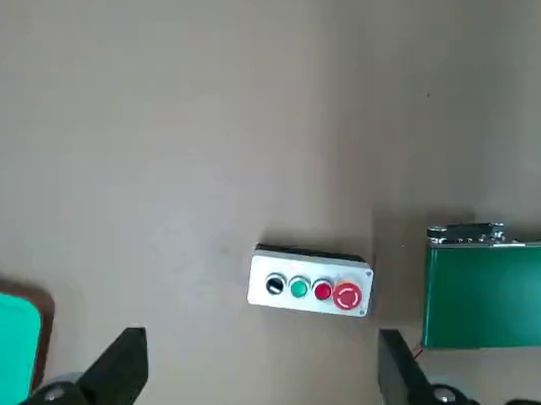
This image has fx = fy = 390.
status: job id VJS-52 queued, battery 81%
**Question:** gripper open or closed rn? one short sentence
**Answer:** The gripper is open.

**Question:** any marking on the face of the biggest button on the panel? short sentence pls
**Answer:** It has a pale ring-like marking on its face.

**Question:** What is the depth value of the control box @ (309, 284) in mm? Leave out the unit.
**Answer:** 540

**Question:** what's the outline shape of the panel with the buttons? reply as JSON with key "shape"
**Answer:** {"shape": "rectangle"}

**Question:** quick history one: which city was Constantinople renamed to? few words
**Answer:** Istanbul

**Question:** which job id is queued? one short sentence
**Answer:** The queued job id is VJS-52.

